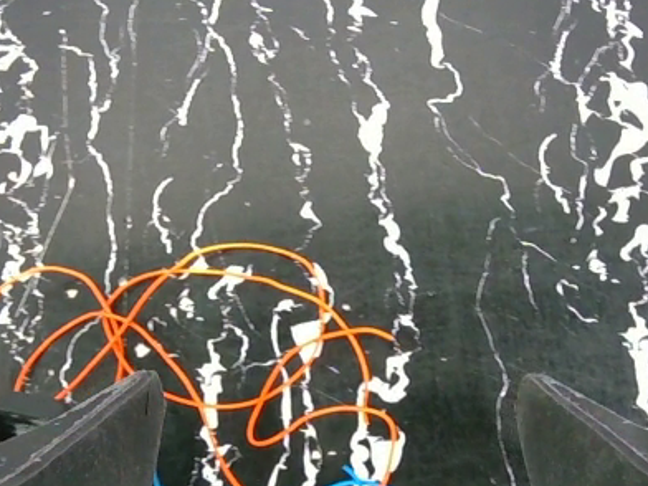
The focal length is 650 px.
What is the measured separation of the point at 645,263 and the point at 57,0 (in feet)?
1.13

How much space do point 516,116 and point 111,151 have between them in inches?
8.12

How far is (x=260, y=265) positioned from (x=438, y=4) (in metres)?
0.17

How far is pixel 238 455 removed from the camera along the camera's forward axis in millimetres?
281

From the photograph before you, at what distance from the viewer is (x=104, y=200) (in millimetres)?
337

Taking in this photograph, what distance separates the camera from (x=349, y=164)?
1.055 feet

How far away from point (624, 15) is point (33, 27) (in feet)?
1.04

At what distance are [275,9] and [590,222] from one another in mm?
199

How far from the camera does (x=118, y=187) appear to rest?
338 mm

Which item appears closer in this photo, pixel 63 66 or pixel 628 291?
pixel 628 291

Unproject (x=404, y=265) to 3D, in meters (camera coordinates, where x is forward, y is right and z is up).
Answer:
(0.299, 0.037, -0.011)

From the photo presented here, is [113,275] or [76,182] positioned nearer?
[113,275]

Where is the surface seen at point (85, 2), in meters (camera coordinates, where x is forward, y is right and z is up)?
(0.383, -0.135, 0.135)

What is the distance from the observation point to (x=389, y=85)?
33.3 centimetres

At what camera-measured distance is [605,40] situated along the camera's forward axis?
32.3cm

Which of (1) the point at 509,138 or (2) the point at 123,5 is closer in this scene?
(1) the point at 509,138

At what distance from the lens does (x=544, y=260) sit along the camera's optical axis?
29.0 cm

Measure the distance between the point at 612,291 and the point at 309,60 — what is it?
0.620ft

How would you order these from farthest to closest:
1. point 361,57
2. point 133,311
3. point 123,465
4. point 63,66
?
point 63,66, point 361,57, point 133,311, point 123,465

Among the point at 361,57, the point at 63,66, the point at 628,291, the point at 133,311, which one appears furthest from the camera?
the point at 63,66

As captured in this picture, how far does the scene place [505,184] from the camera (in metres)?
0.30

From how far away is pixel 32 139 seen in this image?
14.05 inches

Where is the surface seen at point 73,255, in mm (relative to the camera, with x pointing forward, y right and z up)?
(329, -125, -7)
